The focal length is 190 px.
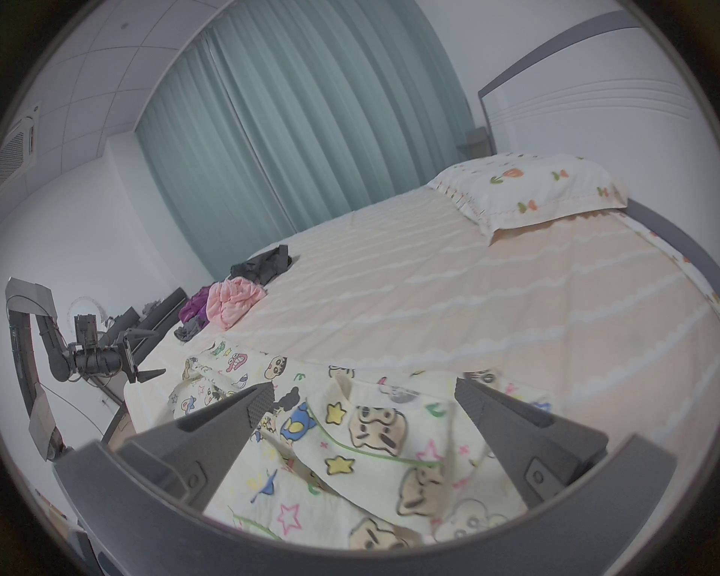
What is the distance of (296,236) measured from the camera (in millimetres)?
1328

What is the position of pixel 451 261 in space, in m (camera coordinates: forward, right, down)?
(0.327, 0.164, -0.048)

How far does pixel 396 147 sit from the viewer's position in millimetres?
1190

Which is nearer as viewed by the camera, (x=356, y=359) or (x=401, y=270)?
(x=356, y=359)

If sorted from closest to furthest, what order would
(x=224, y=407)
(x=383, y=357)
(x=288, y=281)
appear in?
(x=224, y=407)
(x=383, y=357)
(x=288, y=281)

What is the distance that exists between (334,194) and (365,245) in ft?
3.607

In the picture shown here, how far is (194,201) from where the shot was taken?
1660 mm

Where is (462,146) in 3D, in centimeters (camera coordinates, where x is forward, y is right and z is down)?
(106.2, 71.1, -98.0)

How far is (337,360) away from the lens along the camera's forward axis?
0.251 m

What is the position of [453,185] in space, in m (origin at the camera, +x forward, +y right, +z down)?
(0.609, 0.339, -0.373)

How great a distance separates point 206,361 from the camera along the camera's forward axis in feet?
1.116

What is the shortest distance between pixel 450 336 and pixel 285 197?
1.737m

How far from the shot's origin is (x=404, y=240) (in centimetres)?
49.3

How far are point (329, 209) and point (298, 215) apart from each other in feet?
0.986

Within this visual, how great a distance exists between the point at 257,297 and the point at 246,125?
1.664 metres

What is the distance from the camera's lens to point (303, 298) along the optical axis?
1.473ft

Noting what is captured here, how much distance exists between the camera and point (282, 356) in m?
0.301

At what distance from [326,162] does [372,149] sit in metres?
0.371

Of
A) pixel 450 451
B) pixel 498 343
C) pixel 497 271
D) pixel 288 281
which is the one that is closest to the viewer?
pixel 450 451

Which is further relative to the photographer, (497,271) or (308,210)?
(308,210)

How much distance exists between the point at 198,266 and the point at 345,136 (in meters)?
2.435

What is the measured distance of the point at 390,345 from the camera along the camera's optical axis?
237 millimetres

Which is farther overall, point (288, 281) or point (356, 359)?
point (288, 281)
